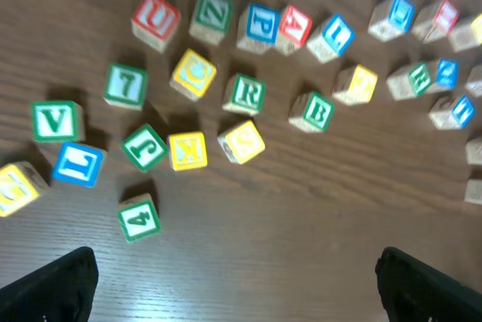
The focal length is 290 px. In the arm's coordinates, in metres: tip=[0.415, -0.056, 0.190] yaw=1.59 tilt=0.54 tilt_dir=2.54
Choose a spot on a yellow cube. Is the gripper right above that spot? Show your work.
Yellow cube: at (189, 157)
Going straight down, the gripper lands at: (166, 190)
Gap right in the picture ≈ 0.017 m
Gap up in the picture ≈ 0.033 m
Picture right, in the arm's axes = (cos(yaw), sin(yaw)) = (cos(1.59), sin(1.59)) = (-0.019, 1.000)
Picture up, in the arm's axes = (-sin(yaw), cos(yaw)) = (-1.000, -0.019)
Move = gap right × picture right + gap up × picture up = 0.017 × (-0.019, 1.000) + 0.033 × (-1.000, -0.019) = (-0.033, 0.016) m
New position = tip + move = (0.415, -0.056) + (-0.033, 0.016) = (0.382, -0.040) m
Distance to move = √((-0.033)² + 0.016²) = 0.037 m
Lined up (within 0.02 m)? 0.037 ≥ 0.02, so no
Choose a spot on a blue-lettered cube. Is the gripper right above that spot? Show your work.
Blue-lettered cube: at (259, 22)
Going straight down, the gripper lands at: (166, 190)
Gap right in the picture ≈ 0.079 m
Gap up in the picture ≈ 0.157 m
Picture right, in the arm's axes = (cos(yaw), sin(yaw)) = (cos(1.59), sin(1.59)) = (-0.019, 1.000)
Picture up, in the arm's axes = (-sin(yaw), cos(yaw)) = (-1.000, -0.019)
Move = gap right × picture right + gap up × picture up = 0.079 × (-0.019, 1.000) + 0.157 × (-1.000, -0.019) = (-0.159, 0.076) m
New position = tip + move = (0.415, -0.056) + (-0.159, 0.076) = (0.256, 0.020) m
Distance to move = √((-0.159)² + 0.076²) = 0.176 m
Lined up (within 0.02 m)? 0.176 ≥ 0.02, so no
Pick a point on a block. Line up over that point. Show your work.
Block: at (14, 186)
Going straight down, the gripper lands at: (166, 190)
Gap right in the picture ≈ -0.114 m
Gap up in the picture ≈ 0.010 m
Picture right, in the arm's axes = (cos(yaw), sin(yaw)) = (cos(1.59), sin(1.59)) = (-0.019, 1.000)
Picture up, in the arm's axes = (-sin(yaw), cos(yaw)) = (-1.000, -0.019)
Move = gap right × picture right + gap up × picture up = -0.114 × (-0.019, 1.000) + 0.010 × (-1.000, -0.019) = (-0.008, -0.114) m
New position = tip + move = (0.415, -0.056) + (-0.008, -0.114) = (0.407, -0.170) m
Distance to move = √((-0.008)² + (-0.114)²) = 0.114 m
Lined up to begin with (within 0.02 m)? 0.114 ≥ 0.02, so no
